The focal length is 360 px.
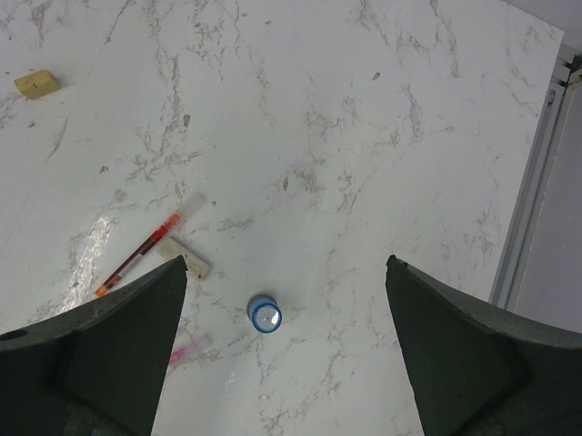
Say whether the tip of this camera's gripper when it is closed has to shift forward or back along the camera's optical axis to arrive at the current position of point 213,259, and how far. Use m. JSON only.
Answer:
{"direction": "forward", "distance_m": 0.230}

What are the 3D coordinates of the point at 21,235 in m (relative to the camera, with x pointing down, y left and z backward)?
(0.017, 0.268, -0.352)

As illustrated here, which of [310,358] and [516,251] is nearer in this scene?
[310,358]

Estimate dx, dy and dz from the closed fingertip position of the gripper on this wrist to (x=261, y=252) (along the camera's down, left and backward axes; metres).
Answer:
(0.015, 0.029, -0.238)

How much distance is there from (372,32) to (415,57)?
0.062 metres

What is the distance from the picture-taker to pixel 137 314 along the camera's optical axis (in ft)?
0.338

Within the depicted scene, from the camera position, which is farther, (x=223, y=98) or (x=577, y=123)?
(x=577, y=123)

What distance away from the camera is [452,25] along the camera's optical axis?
1.481 ft

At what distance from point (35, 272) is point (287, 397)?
0.288 meters

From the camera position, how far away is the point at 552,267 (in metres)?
0.446

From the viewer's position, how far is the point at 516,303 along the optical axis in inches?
18.47

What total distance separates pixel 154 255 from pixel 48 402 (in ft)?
1.048

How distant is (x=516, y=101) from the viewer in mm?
455

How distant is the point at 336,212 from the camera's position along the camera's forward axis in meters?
0.404

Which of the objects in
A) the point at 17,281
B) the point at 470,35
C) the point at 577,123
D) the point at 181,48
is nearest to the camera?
the point at 17,281

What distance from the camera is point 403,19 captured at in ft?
1.447

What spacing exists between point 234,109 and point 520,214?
15.07 inches

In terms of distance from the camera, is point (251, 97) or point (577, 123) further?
point (577, 123)

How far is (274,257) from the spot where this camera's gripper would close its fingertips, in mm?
241

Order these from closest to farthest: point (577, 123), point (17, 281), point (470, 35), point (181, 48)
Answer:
point (17, 281), point (181, 48), point (470, 35), point (577, 123)

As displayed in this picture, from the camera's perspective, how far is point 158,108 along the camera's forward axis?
0.384 m

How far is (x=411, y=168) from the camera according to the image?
42.3cm

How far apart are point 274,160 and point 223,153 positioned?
5.7 centimetres

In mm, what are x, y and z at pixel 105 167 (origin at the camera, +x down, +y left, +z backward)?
(-54, 192, -370)

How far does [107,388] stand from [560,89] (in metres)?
0.629

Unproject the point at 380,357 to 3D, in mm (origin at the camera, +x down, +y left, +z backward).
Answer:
(156, -102, -397)

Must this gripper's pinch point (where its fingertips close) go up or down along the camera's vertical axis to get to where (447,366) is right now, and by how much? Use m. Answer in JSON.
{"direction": "down", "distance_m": 0.018}
